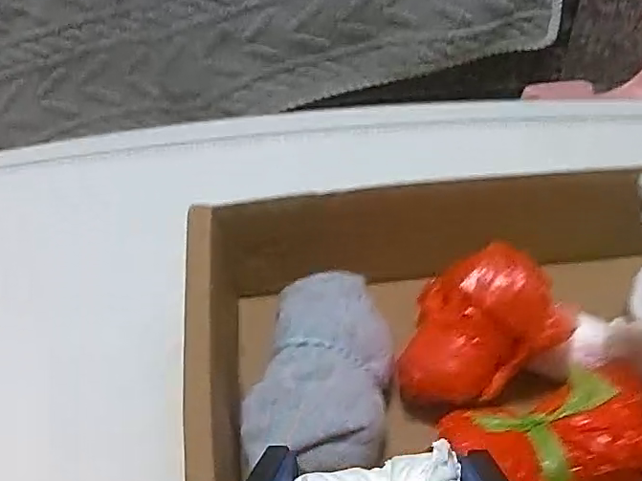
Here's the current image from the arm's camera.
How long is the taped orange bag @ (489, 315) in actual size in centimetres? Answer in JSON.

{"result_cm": 5.8}

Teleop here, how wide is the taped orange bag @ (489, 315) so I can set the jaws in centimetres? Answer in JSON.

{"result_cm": 4.0}

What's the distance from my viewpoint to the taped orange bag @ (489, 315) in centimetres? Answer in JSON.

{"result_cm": 21.5}

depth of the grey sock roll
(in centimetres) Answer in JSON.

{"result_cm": 20.4}

